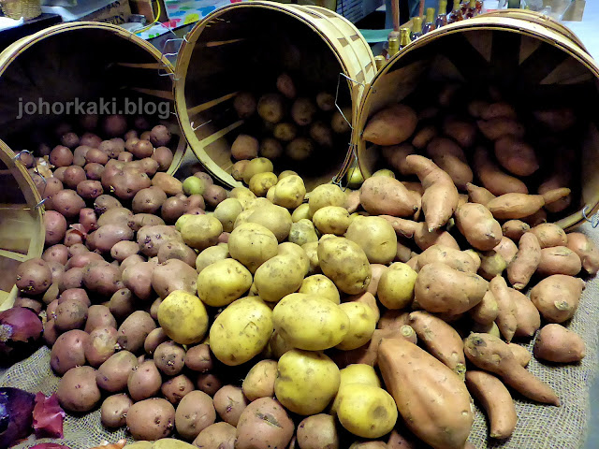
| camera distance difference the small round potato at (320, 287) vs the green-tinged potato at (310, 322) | 9.3 centimeters |
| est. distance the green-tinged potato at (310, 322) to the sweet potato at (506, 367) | 26.4 centimeters |
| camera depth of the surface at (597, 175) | 82.8 centimeters |
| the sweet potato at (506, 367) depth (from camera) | 67.4 centimeters |
